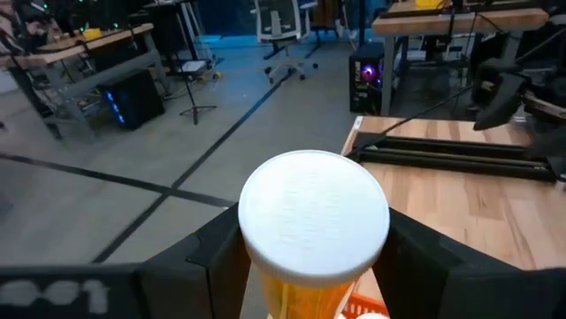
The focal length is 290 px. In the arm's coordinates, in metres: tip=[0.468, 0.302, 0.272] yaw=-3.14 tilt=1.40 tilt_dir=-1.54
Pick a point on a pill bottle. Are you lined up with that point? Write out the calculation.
Pill bottle: pixel (314, 229)
Spot straight below the gripper: (311, 213)
Offset right in the picture ~ 0.001 m
Offset up in the picture ~ -0.029 m
Picture right, in the arm's axes = (cos(yaw), sin(yaw)) = (cos(-3.14), sin(-3.14)) = (-1.000, -0.002)
Picture up, in the arm's axes = (-sin(yaw), cos(yaw)) = (0.002, -1.000)
Move = offset right * picture right + offset up * picture up = 0.001 * (-1.000, -0.002) + (-0.029) * (0.002, -1.000) = (-0.001, 0.029) m
New position = tip + move = (0.468, 0.302) + (-0.001, 0.029) = (0.467, 0.331) m
Distance to move = sqrt((-0.001)**2 + 0.029**2) = 0.029 m
Lined up (within 0.02 m)? 0.029 >= 0.02, so no
